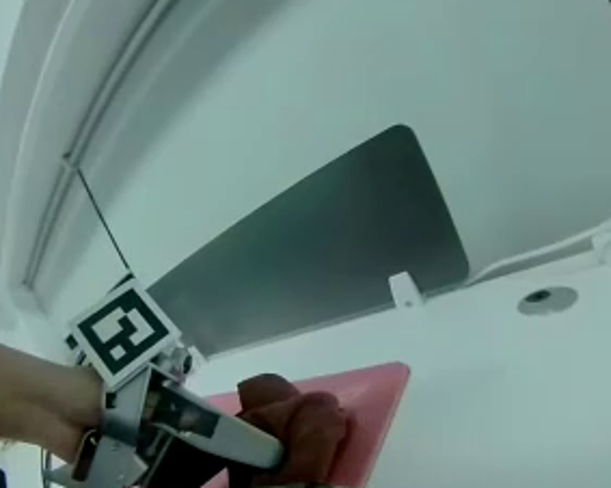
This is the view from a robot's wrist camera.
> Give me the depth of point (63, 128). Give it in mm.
1146 mm
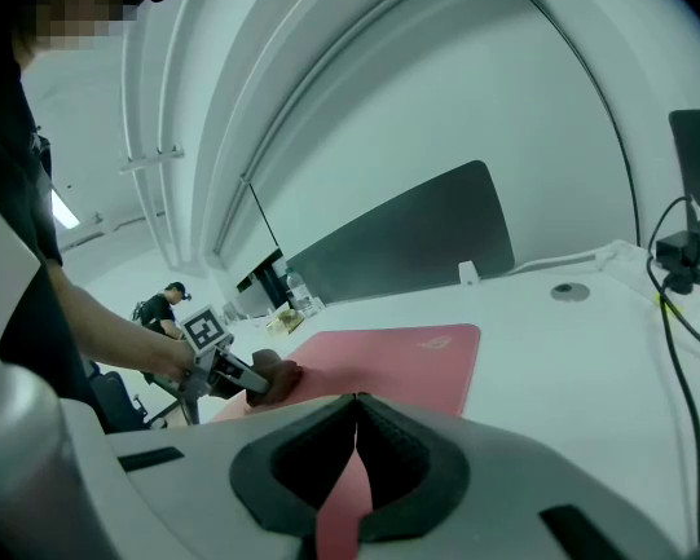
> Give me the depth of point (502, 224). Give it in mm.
321 mm
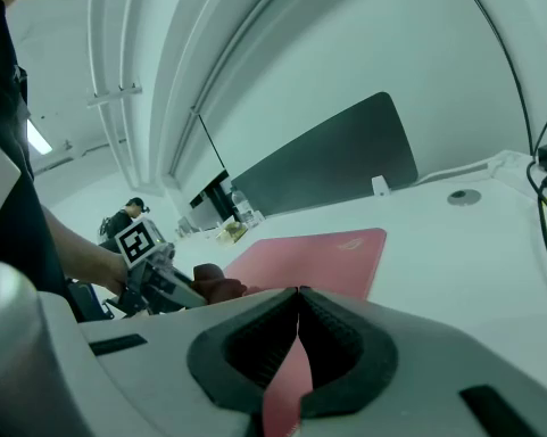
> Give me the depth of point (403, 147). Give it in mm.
311 mm
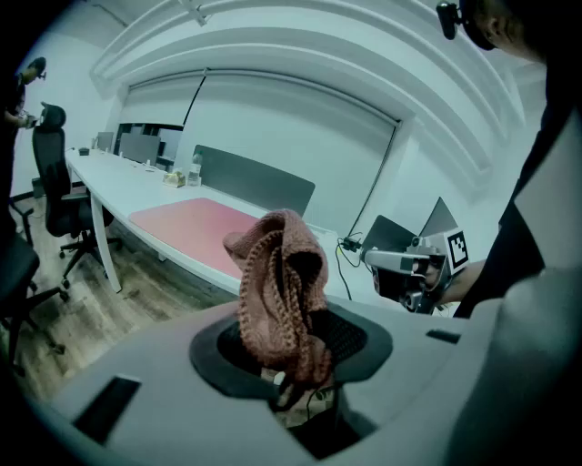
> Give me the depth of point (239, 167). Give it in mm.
710 mm
